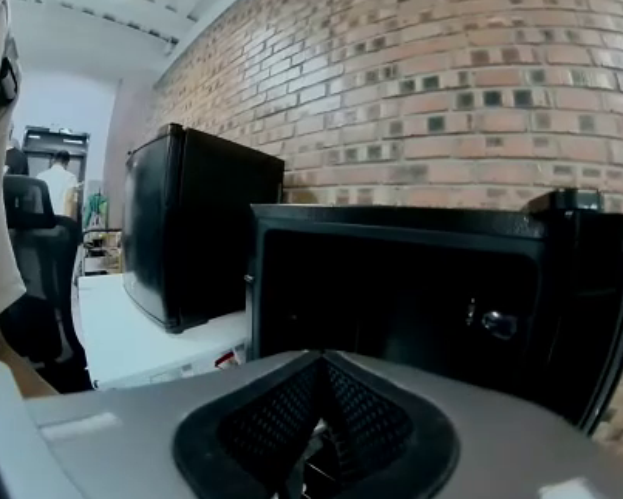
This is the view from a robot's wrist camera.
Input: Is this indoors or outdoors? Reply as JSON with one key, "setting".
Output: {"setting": "indoors"}
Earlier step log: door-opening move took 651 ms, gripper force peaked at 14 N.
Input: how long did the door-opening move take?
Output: 651 ms
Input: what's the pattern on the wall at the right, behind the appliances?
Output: brickwork with scattered darker bricks
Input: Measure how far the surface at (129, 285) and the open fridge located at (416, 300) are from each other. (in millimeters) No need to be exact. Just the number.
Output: 780
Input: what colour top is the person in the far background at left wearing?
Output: white
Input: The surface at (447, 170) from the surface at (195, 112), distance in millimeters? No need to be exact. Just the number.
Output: 1402
